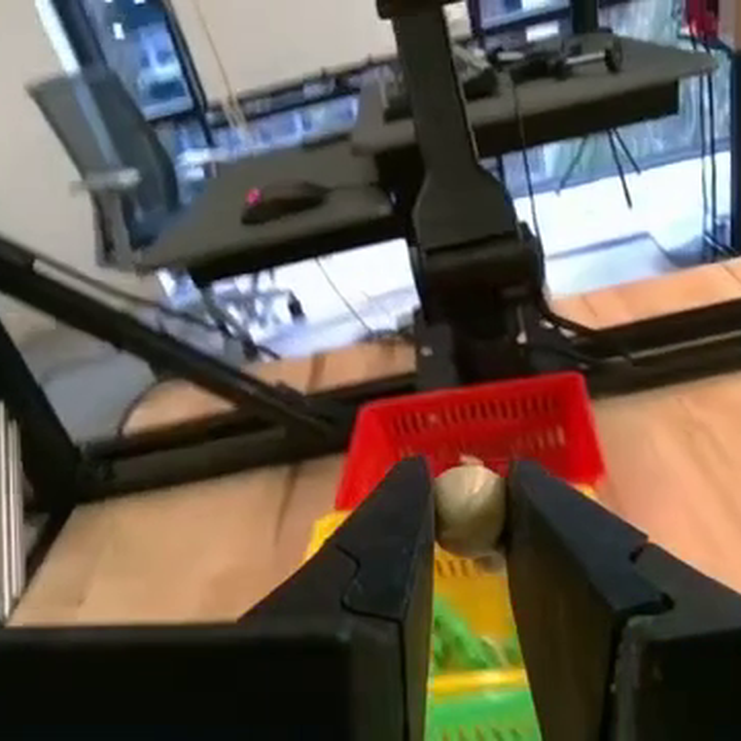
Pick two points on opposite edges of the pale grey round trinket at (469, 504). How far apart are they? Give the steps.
Physical span ≈ 1.5 cm
Opposite edges: (469, 457), (469, 556)
Span in the image = 556 − 457 = 99 px
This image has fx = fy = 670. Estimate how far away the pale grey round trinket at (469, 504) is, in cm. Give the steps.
Depth = focal length × physical span / span in the image = 670 × 1.5 / 99 = 10.2 cm
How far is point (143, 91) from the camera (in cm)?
314.2
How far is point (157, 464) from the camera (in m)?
0.543
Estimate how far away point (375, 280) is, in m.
2.854
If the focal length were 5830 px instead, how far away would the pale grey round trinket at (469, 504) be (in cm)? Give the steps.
Depth = focal length × physical span / span in the image = 5830 × 1.5 / 99 = 88.3 cm
